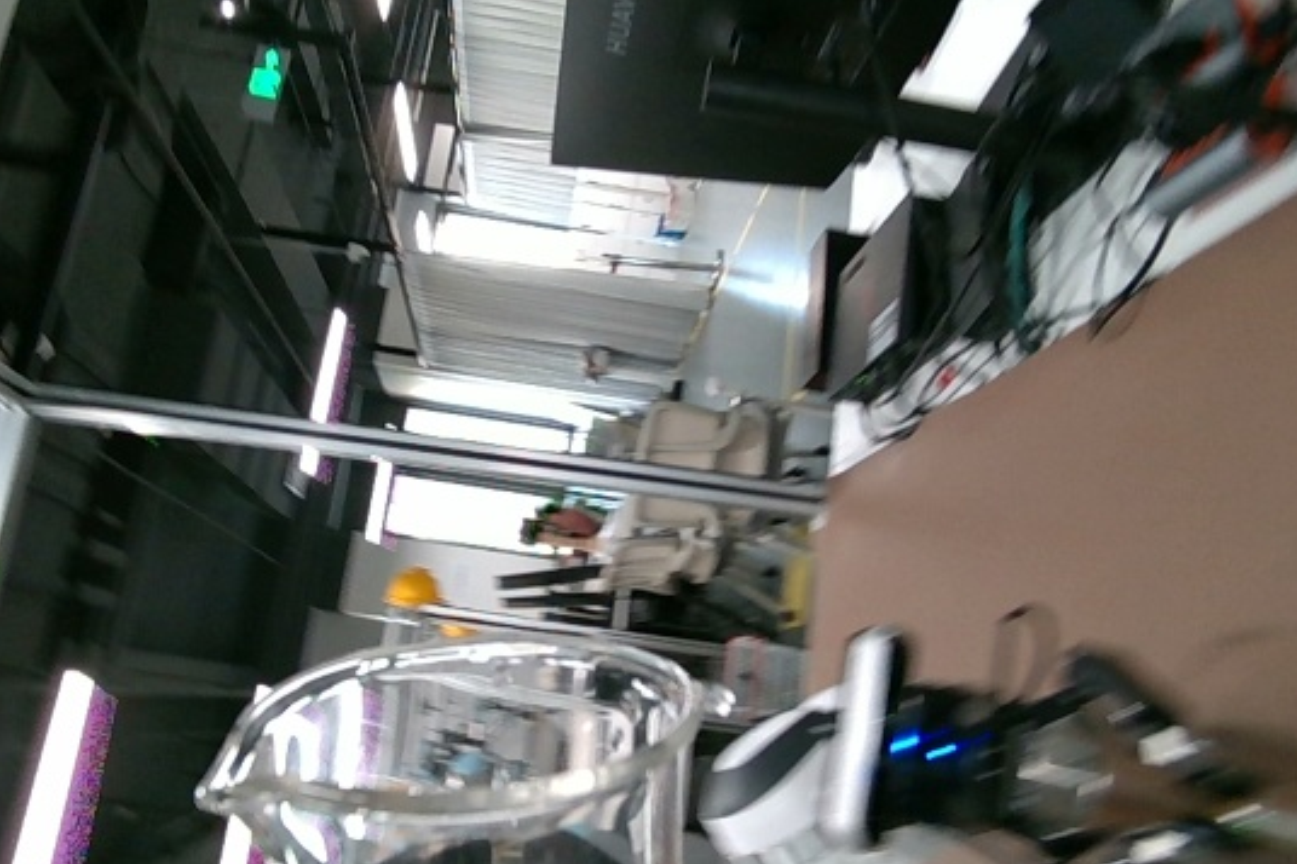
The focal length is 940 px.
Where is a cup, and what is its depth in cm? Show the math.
Position in the image: (463, 809)
Edge pixels: (262, 849), (678, 849)
Apparent size = 678 - 262 = 416 px
True size ~ 4.8 cm
Distance = focal length * true size / apparent size = 940 * 4.8 / 416 = 10.8 cm
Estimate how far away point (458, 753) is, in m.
0.14
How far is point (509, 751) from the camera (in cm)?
14.1
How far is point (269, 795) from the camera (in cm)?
10.1
